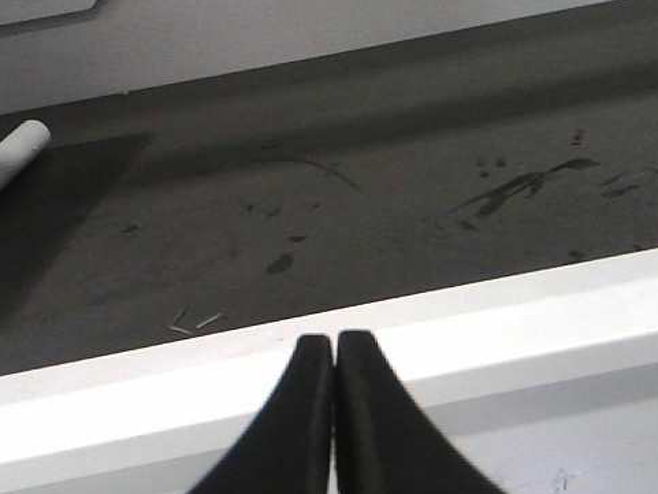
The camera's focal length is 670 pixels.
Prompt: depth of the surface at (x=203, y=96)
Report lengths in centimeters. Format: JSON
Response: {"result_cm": 94.5}

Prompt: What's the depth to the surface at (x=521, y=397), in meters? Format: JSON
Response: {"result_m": 0.355}

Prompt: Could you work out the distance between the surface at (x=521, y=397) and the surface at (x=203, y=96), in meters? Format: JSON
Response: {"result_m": 0.715}

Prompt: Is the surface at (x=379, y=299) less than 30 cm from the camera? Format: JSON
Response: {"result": false}

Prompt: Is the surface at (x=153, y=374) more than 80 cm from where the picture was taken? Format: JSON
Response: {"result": false}

